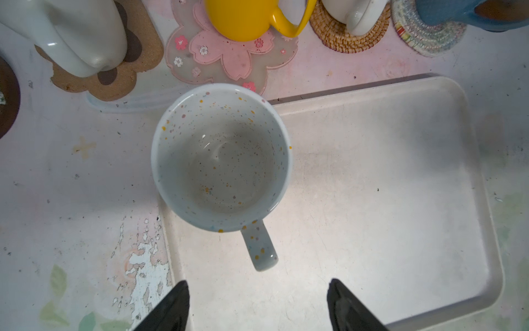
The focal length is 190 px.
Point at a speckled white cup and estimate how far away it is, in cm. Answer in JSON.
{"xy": [220, 160], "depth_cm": 20.5}
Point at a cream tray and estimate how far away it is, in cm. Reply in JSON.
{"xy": [372, 200], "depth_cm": 22.4}
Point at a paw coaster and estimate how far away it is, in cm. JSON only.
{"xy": [114, 83], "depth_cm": 20.0}
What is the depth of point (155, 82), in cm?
20.7
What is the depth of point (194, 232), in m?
0.204
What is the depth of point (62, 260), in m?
0.194
